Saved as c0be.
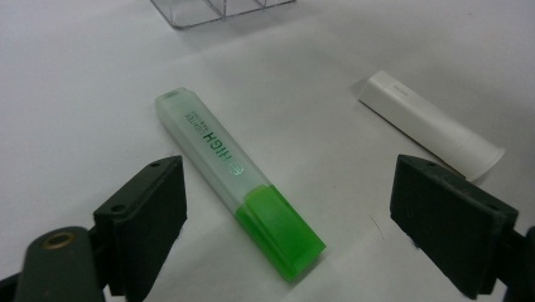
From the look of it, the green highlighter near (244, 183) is 13.4 centimetres from the camera.
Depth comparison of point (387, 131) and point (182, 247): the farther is point (387, 131).
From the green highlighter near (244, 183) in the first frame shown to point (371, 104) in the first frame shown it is 11.3 centimetres.
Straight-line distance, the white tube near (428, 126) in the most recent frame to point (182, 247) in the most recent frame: 15.8 centimetres.
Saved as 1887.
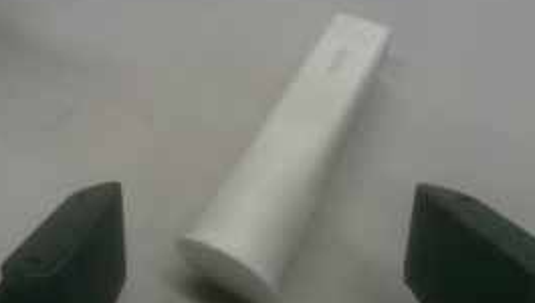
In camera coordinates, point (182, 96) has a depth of 15.0 centimetres.
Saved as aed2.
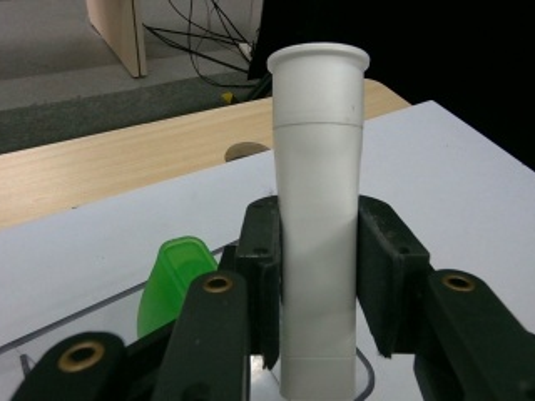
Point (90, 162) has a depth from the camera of 31.0 centimetres.
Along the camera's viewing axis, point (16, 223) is 25.8 centimetres out.
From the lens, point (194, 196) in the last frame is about 27.3 centimetres away.
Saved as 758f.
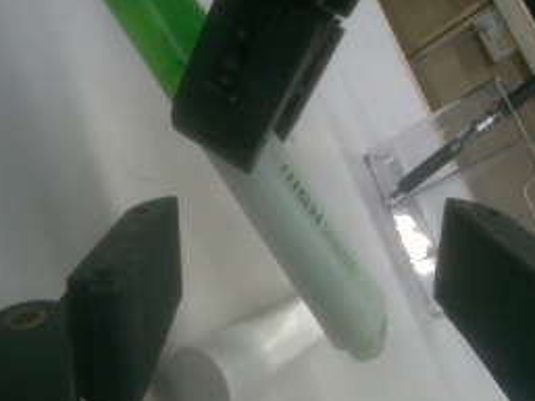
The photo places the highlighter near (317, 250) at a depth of 11.9 centimetres.
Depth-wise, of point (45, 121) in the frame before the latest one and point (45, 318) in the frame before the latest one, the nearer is point (45, 318) in the frame before the latest one.
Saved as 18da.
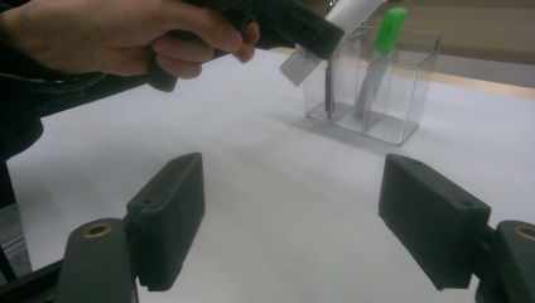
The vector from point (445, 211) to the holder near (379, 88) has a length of 22.1 centimetres.
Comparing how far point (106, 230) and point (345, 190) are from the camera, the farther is point (345, 190).
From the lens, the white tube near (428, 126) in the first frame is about 17.0 centimetres away.
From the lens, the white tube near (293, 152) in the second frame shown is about 11.0 centimetres away.
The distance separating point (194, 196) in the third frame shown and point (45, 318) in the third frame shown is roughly 11.8 centimetres.
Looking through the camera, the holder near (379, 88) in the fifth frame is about 26.8 centimetres away.
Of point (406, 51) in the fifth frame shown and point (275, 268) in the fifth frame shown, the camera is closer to point (275, 268) in the fifth frame shown.
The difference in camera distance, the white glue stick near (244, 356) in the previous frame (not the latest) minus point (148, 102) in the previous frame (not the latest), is -5.3 centimetres.
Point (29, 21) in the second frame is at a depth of 17.0 centimetres.
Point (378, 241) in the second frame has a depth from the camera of 12.2 centimetres.
